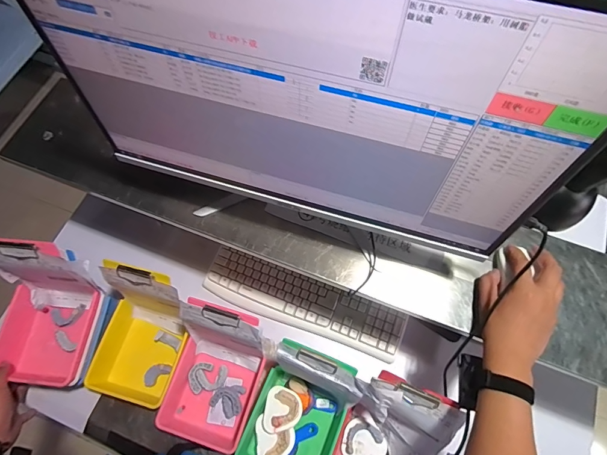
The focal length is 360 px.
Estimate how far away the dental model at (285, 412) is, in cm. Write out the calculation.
Edges: (278, 385), (278, 432)
Physical size ≈ 8.5 cm
Size in pixels = 432 - 385 = 47 px
Depth = focal length × physical size / size in pixels = 360 × 8.5 / 47 = 65.1 cm
